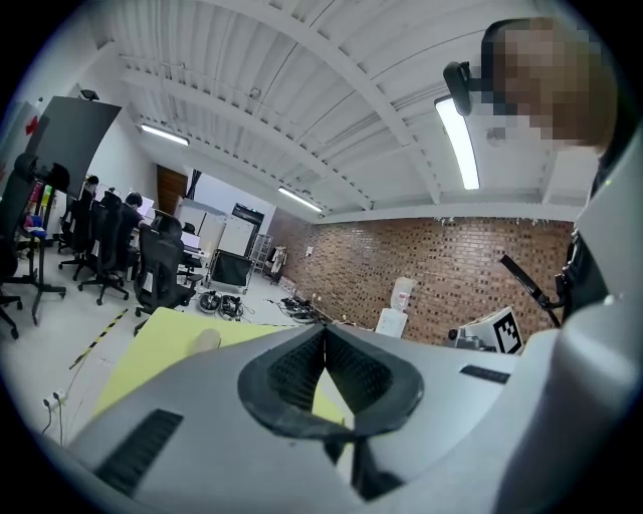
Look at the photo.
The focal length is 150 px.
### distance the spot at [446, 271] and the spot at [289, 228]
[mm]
5900 mm.

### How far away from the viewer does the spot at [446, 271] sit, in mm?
1782 mm.

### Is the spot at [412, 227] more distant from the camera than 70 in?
Yes.

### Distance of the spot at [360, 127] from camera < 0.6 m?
No.

